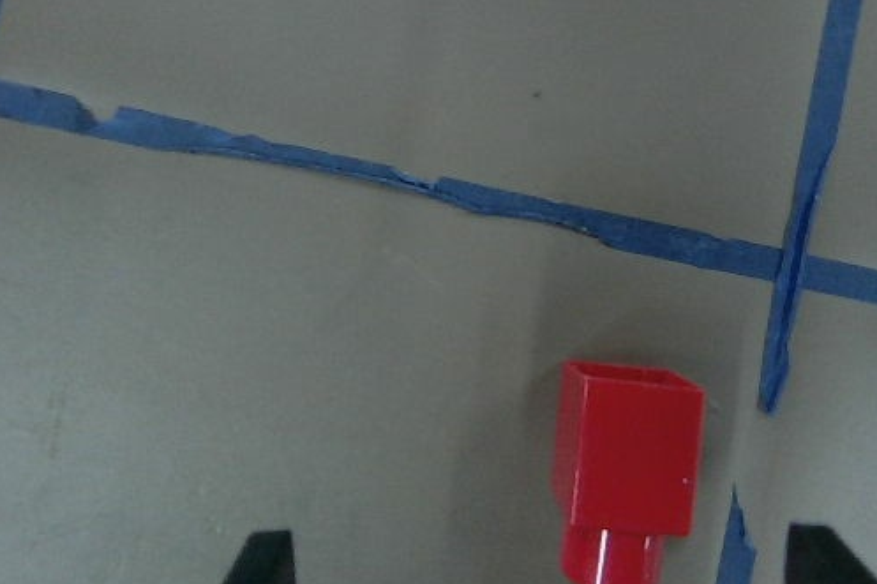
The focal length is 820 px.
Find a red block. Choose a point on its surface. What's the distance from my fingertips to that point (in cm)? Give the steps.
Where the fingertips would meet: at (535, 547), depth ≈ 16.0 cm
Red block: at (630, 420), depth ≈ 20.1 cm
Forward = object depth − fingertip depth = 20.1 − 16.0 = 4.1 cm
Right of the fingertips ≈ 2.6 cm
Down from the fingertips ≈ -1.6 cm
Total distance = √(forward² + right² + down²) = √(4.1² + 2.6² + (-1.6)²) = 5.1 cm
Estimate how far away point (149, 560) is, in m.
0.225
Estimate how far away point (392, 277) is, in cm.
23.1
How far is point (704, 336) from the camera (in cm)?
23.7
